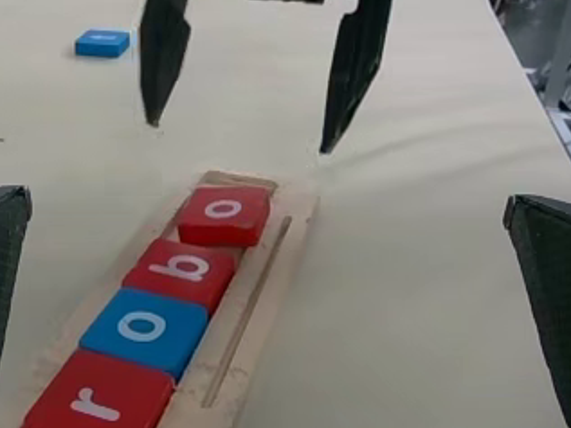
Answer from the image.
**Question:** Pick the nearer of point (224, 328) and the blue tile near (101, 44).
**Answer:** The closer one is point (224, 328).

